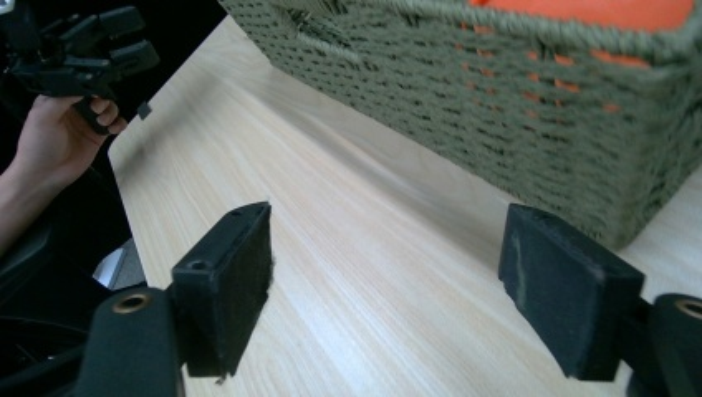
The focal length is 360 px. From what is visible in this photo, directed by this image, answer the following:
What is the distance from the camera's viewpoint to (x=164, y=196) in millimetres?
406

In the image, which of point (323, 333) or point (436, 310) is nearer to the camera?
point (436, 310)

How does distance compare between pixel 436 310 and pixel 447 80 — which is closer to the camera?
pixel 447 80

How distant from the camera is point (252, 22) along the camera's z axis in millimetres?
329

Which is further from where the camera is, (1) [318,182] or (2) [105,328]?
(1) [318,182]

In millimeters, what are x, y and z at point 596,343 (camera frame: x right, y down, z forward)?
(47, 28, 68)

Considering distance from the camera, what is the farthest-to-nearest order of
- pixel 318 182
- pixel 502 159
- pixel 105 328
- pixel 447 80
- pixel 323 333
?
pixel 318 182 → pixel 323 333 → pixel 502 159 → pixel 447 80 → pixel 105 328

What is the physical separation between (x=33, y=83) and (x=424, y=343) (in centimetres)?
45.4

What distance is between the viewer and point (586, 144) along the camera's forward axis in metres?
0.121

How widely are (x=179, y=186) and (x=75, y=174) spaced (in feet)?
0.503

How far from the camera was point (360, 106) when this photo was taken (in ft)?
0.951

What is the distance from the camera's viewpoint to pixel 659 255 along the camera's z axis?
159 mm

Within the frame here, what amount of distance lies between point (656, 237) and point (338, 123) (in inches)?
8.90

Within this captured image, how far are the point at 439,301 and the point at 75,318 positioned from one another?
21.07 inches

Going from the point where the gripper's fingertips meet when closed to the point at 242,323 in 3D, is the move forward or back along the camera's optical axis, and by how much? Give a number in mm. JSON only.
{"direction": "back", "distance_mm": 34}

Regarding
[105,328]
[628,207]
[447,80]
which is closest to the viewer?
[105,328]

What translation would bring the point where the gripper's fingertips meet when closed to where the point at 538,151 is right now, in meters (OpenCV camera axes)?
(0.068, -0.026, 0.033)

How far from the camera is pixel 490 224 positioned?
203 mm

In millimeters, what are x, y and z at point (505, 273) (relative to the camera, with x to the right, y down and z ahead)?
(43, 21, 99)

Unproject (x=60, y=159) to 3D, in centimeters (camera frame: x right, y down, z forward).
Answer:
(-33.7, -4.5, 41.5)

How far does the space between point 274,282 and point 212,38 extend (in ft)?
1.500

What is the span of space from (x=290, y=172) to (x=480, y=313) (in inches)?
7.59

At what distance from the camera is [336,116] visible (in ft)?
1.035

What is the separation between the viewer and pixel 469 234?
0.679 feet

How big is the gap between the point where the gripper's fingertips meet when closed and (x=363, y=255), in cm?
12.8

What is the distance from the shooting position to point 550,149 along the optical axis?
13.9 cm

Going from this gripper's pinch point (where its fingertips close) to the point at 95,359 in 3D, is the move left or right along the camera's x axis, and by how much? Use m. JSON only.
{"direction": "left", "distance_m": 0.046}
